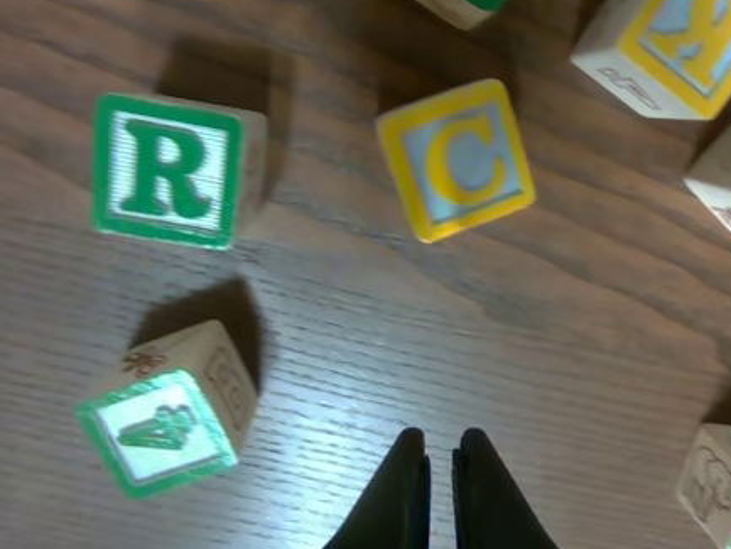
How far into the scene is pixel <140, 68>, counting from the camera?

145 millimeters

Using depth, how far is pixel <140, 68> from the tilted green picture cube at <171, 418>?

87 millimeters

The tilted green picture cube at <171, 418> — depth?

140 millimeters

